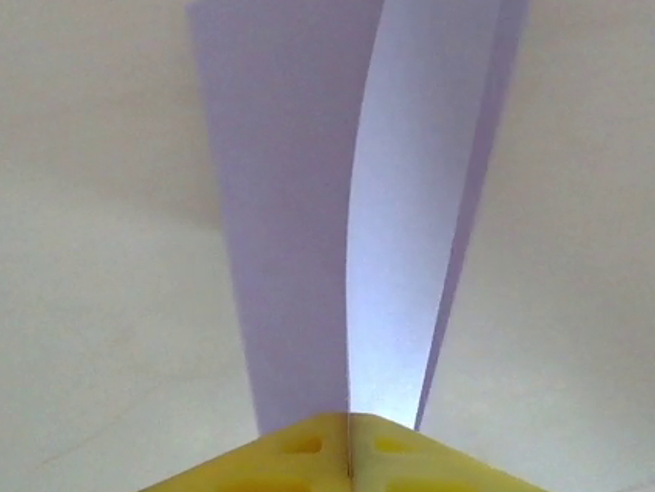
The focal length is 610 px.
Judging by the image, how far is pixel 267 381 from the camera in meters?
0.173

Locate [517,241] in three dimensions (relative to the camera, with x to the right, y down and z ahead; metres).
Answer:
(0.049, -0.001, 0.157)

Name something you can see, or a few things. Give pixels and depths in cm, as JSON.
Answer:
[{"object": "paper plane", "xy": [368, 196], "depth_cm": 15.7}]

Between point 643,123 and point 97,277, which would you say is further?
point 97,277

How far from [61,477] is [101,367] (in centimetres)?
4.1

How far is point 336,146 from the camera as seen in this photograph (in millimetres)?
154

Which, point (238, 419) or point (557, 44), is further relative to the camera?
point (238, 419)

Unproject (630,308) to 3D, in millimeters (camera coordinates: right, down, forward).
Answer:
(80, 16, 160)

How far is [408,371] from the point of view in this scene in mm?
169

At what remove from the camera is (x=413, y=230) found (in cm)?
15.8

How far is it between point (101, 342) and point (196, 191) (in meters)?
0.053

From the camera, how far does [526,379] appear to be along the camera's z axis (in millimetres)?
168

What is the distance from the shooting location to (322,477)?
0.072 metres

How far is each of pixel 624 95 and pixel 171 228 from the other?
12.0cm

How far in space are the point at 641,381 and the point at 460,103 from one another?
0.300 ft

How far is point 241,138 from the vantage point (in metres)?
0.155

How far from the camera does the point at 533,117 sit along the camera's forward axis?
5.83 inches
